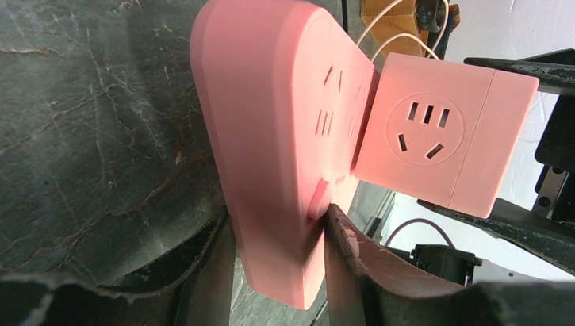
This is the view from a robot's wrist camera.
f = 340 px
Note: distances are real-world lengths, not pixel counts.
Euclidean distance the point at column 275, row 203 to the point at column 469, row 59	11.0 cm
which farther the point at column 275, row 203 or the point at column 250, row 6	The point at column 275, row 203
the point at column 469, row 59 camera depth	15.1 cm
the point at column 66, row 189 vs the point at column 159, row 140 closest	The point at column 66, row 189
